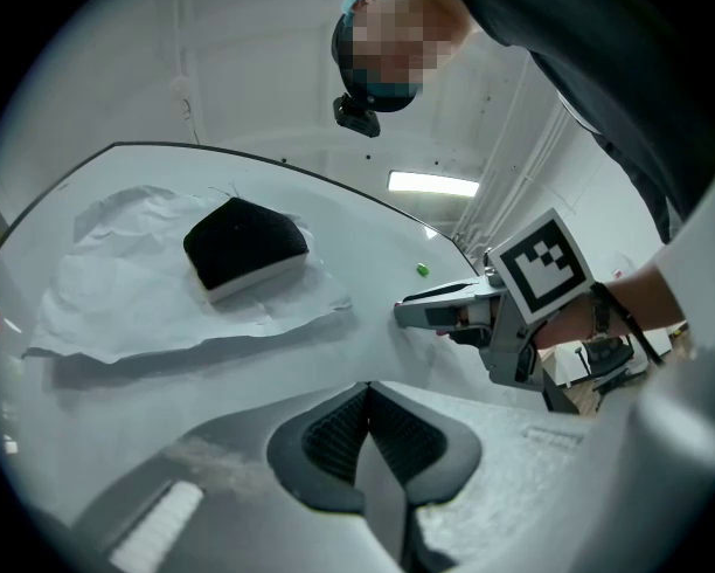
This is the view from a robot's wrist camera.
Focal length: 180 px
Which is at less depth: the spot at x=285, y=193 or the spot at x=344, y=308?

the spot at x=344, y=308

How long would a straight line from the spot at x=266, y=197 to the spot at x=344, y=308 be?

23.0 centimeters

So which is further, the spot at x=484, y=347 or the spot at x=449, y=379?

the spot at x=449, y=379

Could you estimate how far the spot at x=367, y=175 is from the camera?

230.6 centimeters

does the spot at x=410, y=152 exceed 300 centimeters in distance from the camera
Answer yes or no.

no

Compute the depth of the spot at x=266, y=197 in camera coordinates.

25.5 centimeters

